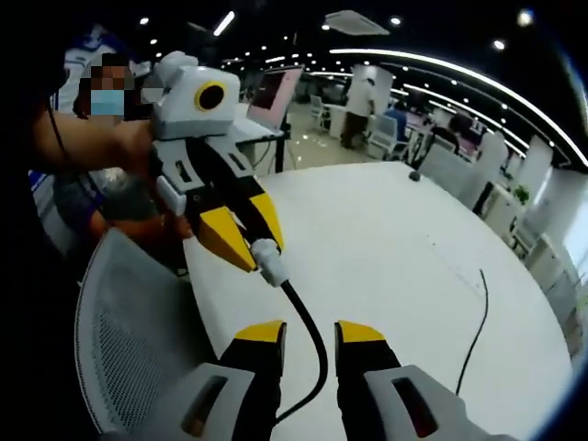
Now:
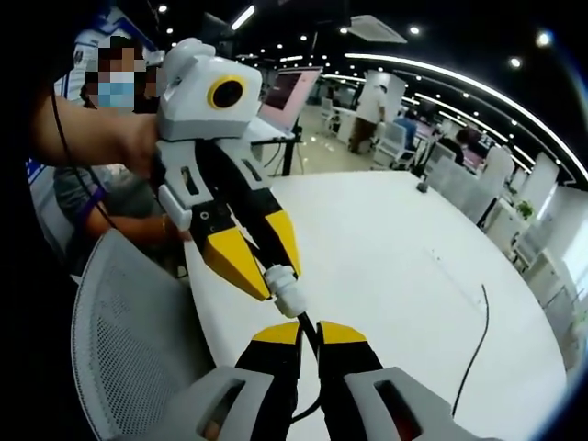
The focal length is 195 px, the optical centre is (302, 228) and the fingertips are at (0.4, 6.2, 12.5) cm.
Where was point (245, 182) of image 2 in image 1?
[231, 171]
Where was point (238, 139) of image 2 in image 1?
[224, 136]
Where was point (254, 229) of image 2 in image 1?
[241, 211]
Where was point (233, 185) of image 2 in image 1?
[221, 174]
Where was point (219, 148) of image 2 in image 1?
[207, 145]
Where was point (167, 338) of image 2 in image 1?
[168, 331]
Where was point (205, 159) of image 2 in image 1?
[196, 154]
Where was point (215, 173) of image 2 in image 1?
[205, 166]
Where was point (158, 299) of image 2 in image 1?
[159, 294]
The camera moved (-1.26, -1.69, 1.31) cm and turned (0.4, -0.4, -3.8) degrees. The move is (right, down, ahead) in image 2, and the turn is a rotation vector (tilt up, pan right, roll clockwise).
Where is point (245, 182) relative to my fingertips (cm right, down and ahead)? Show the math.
Match in image 1: (231, 171)
Lens distortion: too large to triangulate
Depth by eye ≈ 13.2 cm
Right of the camera ≈ -4.1 cm
Down from the camera ≈ -3.3 cm
Offset = (right, down, depth) - fingertips = (-4.1, -3.3, 13.2) - (0.4, 6.2, 12.5) = (-4.5, -9.5, 0.7) cm
If I closed now, would that point be between the fingertips? no
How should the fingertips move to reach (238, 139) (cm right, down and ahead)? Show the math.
Match in image 1: (224, 136)
Lens distortion: too large to triangulate
Depth by eye ≈ 14.6 cm
Right of the camera ≈ -5.5 cm
Down from the camera ≈ -7.6 cm
Offset = (right, down, depth) - fingertips = (-5.5, -7.6, 14.6) - (0.4, 6.2, 12.5) = (-5.9, -13.8, 2.1) cm
If I closed now, would that point be between the fingertips? no
